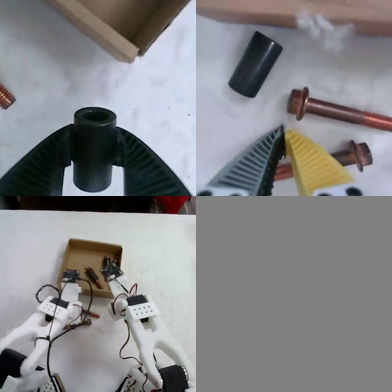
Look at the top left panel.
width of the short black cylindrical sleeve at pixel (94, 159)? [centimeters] ~1.8cm
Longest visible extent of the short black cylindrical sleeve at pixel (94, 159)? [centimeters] ~3.9cm
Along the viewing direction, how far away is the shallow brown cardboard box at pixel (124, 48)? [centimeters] ~10.1cm
